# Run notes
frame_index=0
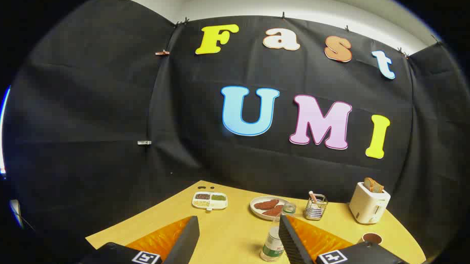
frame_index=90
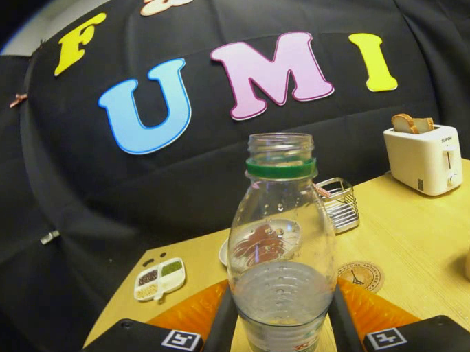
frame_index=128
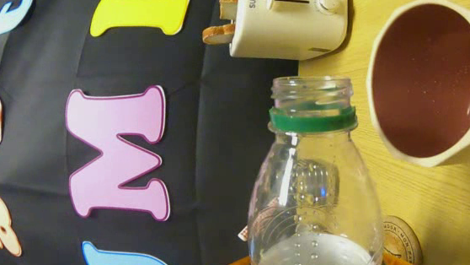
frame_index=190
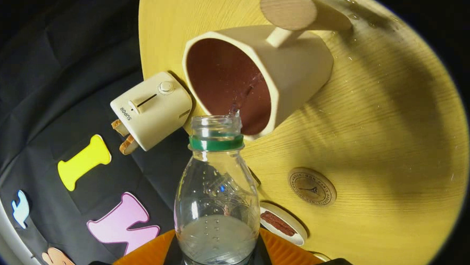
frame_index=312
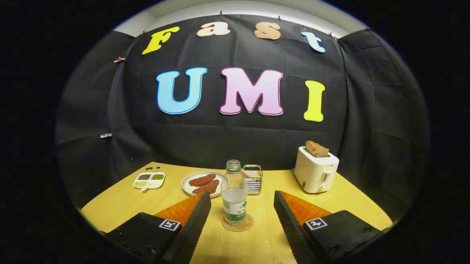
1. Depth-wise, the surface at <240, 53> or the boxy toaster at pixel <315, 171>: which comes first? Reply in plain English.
The closer one is the boxy toaster at pixel <315, 171>.
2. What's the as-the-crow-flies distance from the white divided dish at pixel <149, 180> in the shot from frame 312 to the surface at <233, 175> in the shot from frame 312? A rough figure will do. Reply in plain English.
That's roughly 19 inches.
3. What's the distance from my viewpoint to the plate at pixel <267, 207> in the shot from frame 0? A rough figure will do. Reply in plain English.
The depth is 26 inches.
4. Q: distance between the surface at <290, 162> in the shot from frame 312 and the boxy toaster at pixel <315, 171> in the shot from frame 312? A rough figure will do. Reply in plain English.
They're about 14 inches apart.
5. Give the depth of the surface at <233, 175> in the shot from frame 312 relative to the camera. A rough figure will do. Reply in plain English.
Around 10 inches.
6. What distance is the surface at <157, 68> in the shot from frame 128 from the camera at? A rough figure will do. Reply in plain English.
Depth: 27 inches.
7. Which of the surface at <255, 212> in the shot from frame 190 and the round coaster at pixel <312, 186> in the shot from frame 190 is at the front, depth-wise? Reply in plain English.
The surface at <255, 212> in the shot from frame 190 is in front.
